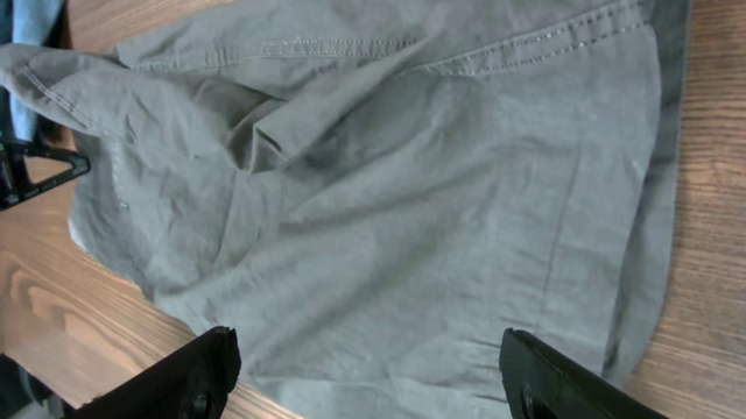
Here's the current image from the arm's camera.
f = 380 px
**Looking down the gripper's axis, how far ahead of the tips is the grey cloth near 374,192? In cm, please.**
14.1 cm

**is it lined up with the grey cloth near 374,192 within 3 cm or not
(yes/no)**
yes

